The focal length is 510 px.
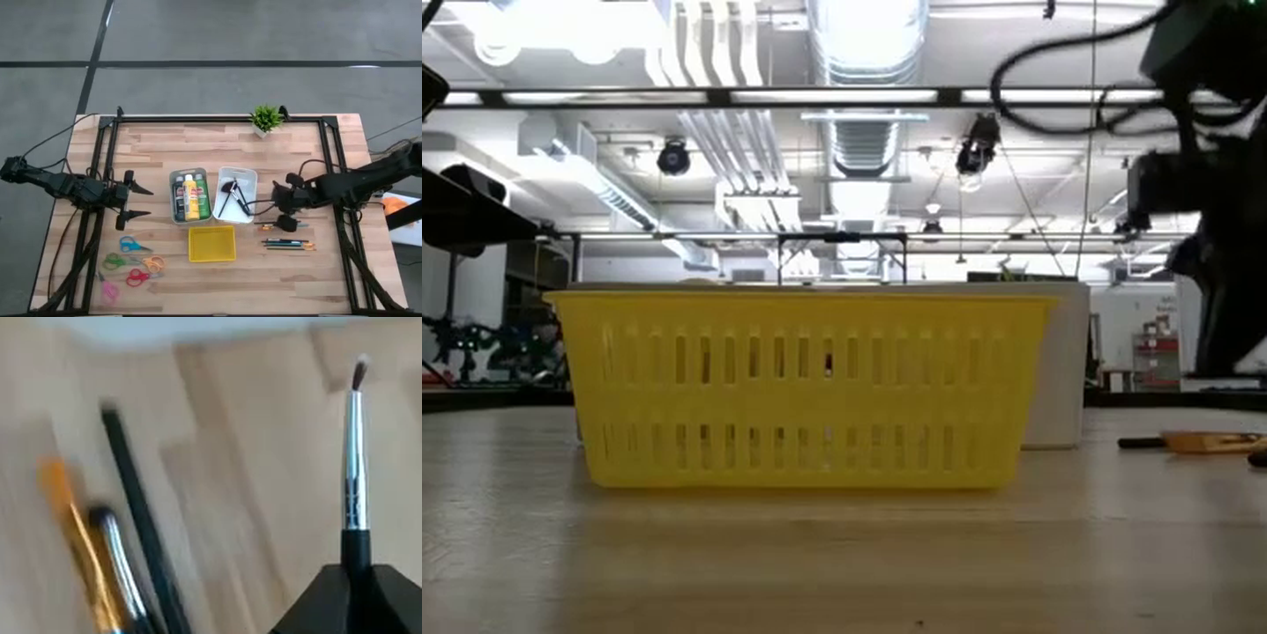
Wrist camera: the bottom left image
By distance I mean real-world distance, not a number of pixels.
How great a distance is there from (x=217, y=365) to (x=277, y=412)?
25 mm

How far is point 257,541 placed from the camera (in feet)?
0.52

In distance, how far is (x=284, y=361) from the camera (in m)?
0.17

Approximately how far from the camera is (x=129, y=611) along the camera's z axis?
16.2 cm

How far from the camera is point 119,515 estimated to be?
16.8cm

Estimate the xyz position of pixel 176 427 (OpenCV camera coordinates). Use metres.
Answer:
(-0.010, -0.015, 0.170)

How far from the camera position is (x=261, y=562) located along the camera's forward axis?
0.16 meters

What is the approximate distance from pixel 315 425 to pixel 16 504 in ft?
0.32

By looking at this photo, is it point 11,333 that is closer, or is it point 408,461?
point 408,461

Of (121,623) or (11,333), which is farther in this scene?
(11,333)

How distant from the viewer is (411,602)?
0.265ft

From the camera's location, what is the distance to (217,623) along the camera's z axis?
157mm

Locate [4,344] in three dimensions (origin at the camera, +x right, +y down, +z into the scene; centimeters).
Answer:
(-6.4, -4.1, 18.4)

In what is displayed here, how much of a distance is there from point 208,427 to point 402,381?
6.4cm

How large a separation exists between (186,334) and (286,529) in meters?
0.07

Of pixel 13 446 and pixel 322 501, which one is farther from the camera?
pixel 13 446

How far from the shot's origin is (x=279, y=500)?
16.0 cm

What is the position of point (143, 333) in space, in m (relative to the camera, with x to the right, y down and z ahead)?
(-0.020, -0.044, 0.171)

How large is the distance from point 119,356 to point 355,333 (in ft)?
0.25

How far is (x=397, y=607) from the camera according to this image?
0.08 m

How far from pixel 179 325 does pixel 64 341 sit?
0.04 meters
